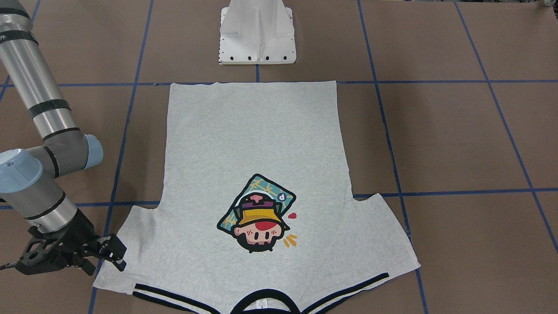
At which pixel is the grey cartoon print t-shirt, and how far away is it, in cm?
(257, 210), 81.4 cm
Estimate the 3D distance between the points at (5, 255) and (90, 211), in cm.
20.4
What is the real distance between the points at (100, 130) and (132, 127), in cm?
9.3
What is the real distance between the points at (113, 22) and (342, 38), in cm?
83.1
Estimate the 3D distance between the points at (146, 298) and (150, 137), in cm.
44.0
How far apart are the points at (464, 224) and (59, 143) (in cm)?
102.4
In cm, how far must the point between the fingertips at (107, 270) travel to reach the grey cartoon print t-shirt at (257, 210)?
37.5
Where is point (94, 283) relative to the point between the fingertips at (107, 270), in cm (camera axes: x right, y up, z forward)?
-4.7, -4.1, 2.6
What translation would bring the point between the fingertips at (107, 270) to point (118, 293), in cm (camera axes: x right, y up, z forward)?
1.0, -6.6, 2.6
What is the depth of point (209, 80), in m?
1.004
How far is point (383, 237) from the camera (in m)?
0.805
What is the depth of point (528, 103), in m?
1.017
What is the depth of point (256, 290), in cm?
72.9
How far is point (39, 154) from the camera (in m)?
0.613
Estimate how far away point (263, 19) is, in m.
0.947
